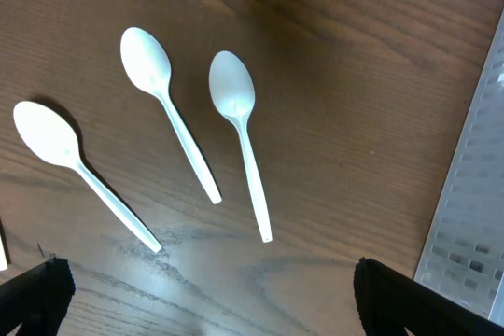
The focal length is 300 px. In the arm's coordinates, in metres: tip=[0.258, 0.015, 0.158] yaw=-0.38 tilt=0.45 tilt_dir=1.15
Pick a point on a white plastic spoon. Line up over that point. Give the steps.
White plastic spoon: at (231, 83)
Spot straight below the gripper: (203, 206)
Offset right in the image ≈ 0.022 m
Offset up in the image ≈ 0.106 m
Image right, in the arm's axes = (cos(yaw), sin(yaw)) = (cos(-0.38), sin(-0.38)) = (0.929, -0.371)
Image up, in the arm's axes = (-sin(yaw), cos(yaw)) = (0.371, 0.929)
Move = offset right * image right + offset up * image up = 0.022 * (0.929, -0.371) + 0.106 * (0.371, 0.929) = (0.060, 0.090) m
Target = tip + move = (0.258, 0.015) + (0.060, 0.090) = (0.318, 0.105) m
Length of the move = sqrt(0.060^2 + 0.090^2) = 0.108 m
Lined up to begin with (within 0.02 m)? 0.108 >= 0.02, so no
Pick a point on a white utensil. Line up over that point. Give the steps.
White utensil: at (146, 61)
Spot straight below the gripper: (203, 206)
Offset right in the image ≈ -0.051 m
Offset up in the image ≈ 0.124 m
Image right, in the arm's axes = (cos(yaw), sin(yaw)) = (cos(-0.38), sin(-0.38)) = (0.929, -0.371)
Image up, in the arm's axes = (-sin(yaw), cos(yaw)) = (0.371, 0.929)
Move = offset right * image right + offset up * image up = -0.051 * (0.929, -0.371) + 0.124 * (0.371, 0.929) = (-0.001, 0.134) m
Target = tip + move = (0.258, 0.015) + (-0.001, 0.134) = (0.257, 0.149) m
Length of the move = sqrt((-0.001)^2 + 0.134^2) = 0.134 m
Lined up to begin with (within 0.02 m)? 0.134 >= 0.02, so no
